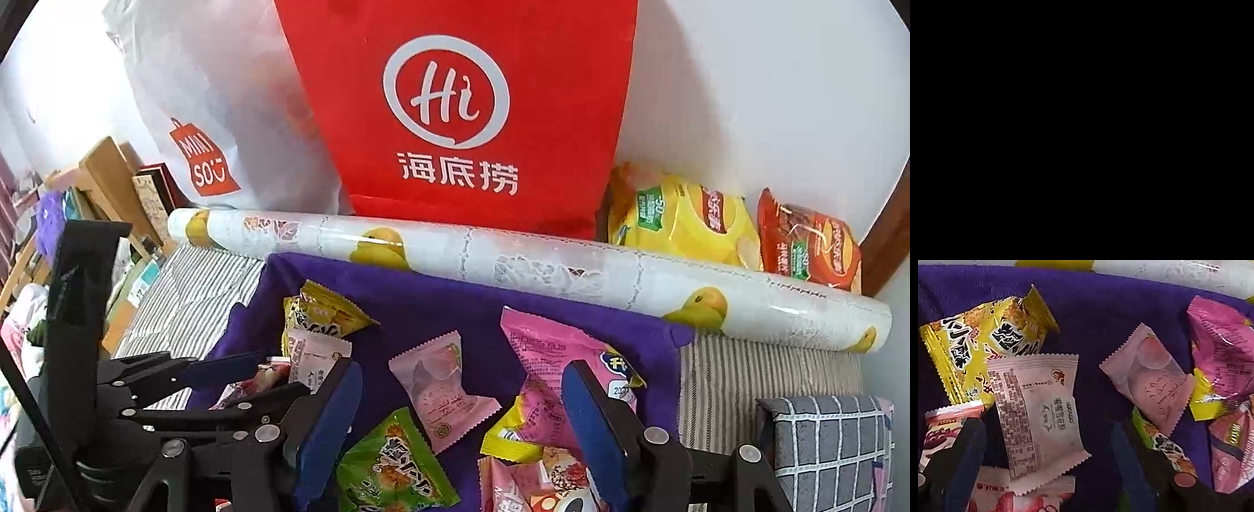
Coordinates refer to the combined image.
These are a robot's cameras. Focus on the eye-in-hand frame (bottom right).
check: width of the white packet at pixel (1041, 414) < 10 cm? Yes
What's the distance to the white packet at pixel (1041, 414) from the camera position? It's roughly 154 mm from the lens.
